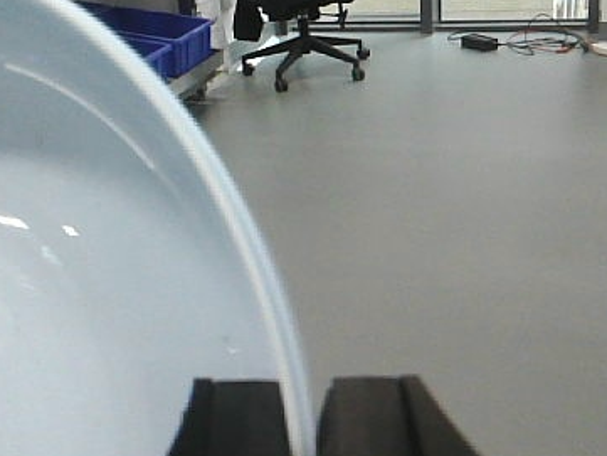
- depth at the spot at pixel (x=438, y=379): 6 feet
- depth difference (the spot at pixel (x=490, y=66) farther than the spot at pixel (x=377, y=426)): 12 feet
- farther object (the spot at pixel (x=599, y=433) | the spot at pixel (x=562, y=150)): the spot at pixel (x=562, y=150)
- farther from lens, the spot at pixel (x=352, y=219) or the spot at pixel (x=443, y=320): the spot at pixel (x=352, y=219)
